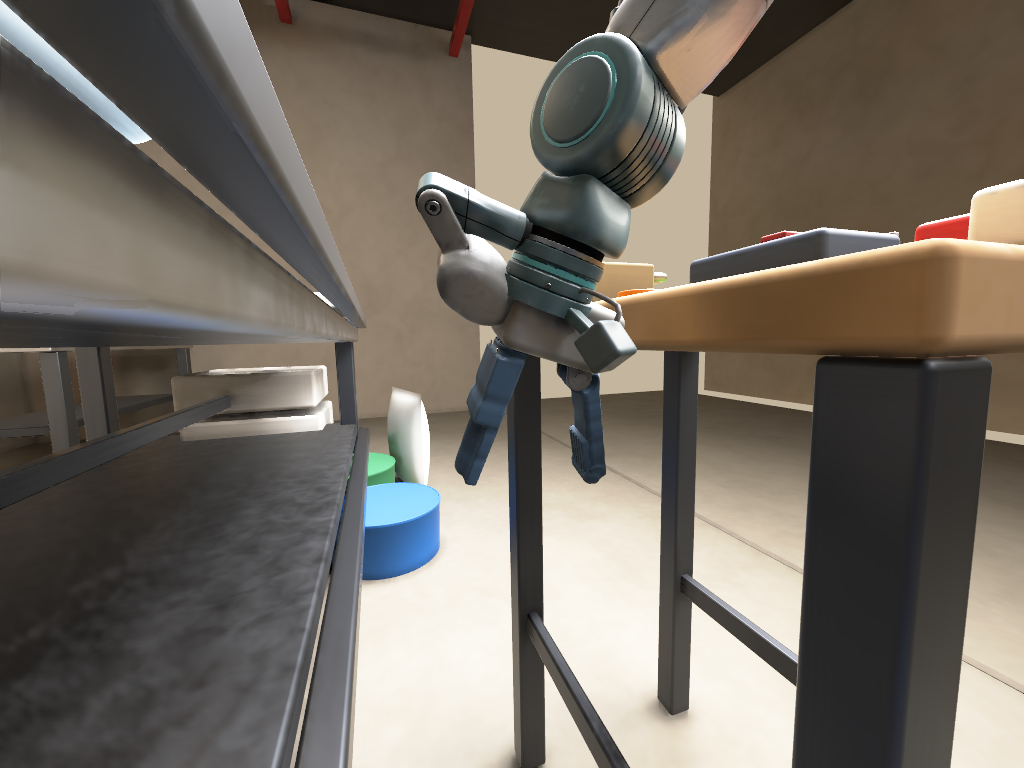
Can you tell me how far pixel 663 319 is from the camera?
317 millimetres

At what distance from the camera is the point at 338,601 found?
2.505 ft

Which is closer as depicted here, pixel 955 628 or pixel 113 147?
pixel 113 147

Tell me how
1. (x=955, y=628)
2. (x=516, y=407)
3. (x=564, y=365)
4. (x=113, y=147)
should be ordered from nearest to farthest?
(x=113, y=147), (x=955, y=628), (x=564, y=365), (x=516, y=407)

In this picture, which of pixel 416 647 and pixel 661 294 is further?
pixel 416 647

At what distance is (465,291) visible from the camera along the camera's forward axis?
10.07 inches

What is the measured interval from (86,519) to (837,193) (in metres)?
6.05

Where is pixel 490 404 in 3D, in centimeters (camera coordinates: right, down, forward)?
(-1.5, 1.5, 29.0)

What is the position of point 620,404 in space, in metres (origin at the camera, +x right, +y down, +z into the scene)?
(1.334, 0.252, 4.994)

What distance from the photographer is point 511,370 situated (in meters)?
0.28

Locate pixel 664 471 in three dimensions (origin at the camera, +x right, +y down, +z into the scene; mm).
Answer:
(319, 183, 849)

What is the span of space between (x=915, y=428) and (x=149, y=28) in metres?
0.30

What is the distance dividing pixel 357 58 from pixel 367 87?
0.27 m

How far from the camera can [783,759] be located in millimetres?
780

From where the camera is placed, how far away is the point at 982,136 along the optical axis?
326.4 cm

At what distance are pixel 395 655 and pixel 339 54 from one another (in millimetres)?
5152

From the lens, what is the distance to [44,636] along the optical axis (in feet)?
2.02

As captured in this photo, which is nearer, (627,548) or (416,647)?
(416,647)

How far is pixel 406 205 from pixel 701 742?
4664 mm

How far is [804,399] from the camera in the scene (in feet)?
15.55

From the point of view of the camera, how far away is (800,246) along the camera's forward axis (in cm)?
27.3

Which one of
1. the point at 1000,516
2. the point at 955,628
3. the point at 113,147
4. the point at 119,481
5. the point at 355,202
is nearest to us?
the point at 113,147

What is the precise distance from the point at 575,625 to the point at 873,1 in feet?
20.07
